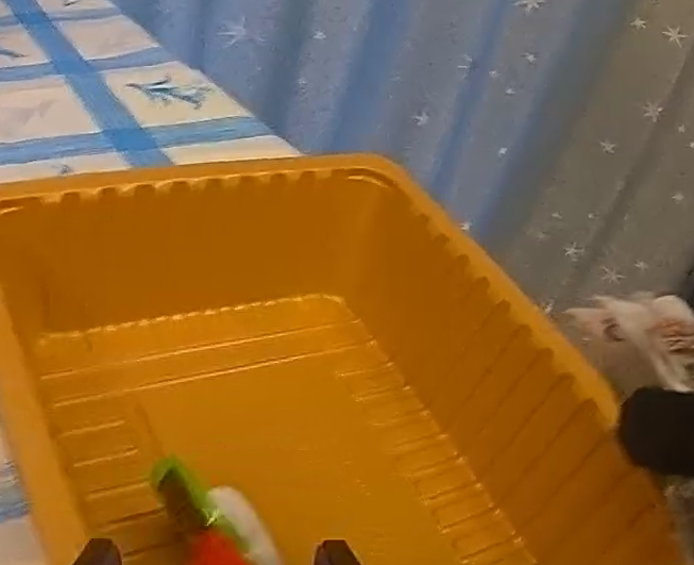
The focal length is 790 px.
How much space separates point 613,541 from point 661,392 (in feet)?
0.43

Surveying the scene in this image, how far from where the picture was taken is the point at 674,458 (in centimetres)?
16.8

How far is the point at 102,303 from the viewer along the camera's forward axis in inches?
13.30

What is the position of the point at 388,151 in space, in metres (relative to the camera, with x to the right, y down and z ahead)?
(0.054, -0.166, 1.002)

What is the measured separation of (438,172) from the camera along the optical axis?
1051mm

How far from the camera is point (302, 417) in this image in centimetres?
34.0

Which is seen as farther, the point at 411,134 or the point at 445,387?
the point at 411,134

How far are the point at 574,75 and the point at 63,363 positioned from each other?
2.937 feet

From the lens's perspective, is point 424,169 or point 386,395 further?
point 424,169

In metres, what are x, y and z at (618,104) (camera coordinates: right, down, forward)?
(0.398, -0.261, 1.094)

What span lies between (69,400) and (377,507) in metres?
0.13

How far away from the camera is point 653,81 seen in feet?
3.49

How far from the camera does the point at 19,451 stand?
0.683 feet

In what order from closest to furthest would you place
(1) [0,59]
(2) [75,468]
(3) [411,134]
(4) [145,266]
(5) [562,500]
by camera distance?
1. (2) [75,468]
2. (5) [562,500]
3. (4) [145,266]
4. (1) [0,59]
5. (3) [411,134]

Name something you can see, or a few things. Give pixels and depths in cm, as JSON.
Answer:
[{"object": "orange tray", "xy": [520, 330], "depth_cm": 32.8}, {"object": "green-and-white sweet", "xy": [217, 511], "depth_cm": 24.4}]

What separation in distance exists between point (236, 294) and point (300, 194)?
0.185 ft

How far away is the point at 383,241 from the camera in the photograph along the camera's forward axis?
0.39m

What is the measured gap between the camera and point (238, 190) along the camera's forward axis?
35.7 centimetres
